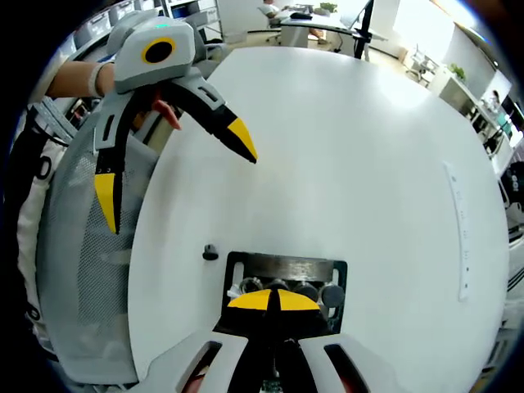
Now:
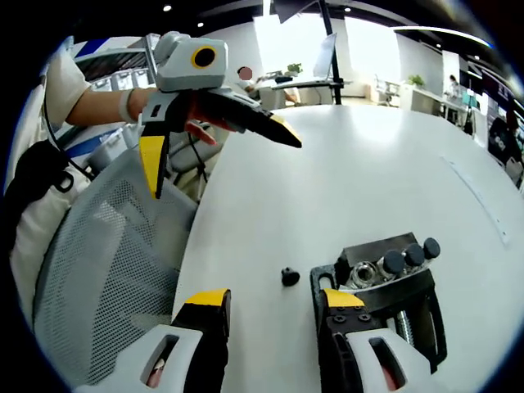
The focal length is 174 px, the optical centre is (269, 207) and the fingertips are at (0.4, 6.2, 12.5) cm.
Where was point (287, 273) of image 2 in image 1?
[207, 251]
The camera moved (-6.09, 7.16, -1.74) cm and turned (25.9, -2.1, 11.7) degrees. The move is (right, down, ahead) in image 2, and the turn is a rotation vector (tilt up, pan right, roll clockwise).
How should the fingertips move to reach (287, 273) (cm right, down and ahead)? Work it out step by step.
Match in image 1: (207, 251)
Lens distortion: small
Corrected for the turn = (207, 251) rotated by (-25.9, 2.1, -11.7) degrees = (220, 368)
Parallax in y = 368 − 273 = 95 px
Pixels from centre = 368 − 207 = 161 px
Depth = (focal length × move down − pixels from centre × move ahead) ÷ parallax = (174 × 7.16 − 161 × (-1.74)) ÷ 95 = (1245.84 − (-280.14)) ÷ 95 = 1525.98 ÷ 95 = 16.1 cm
Right of the camera ≈ 1.8 cm
Down from the camera ≈ 6.4 cm
Offset = (right, down, depth) − fingertips = (1.8, 6.4, 16.1) − (0.4, 6.2, 12.5) = (1.4, 0.2, 3.6) cm
Between the fingers? no
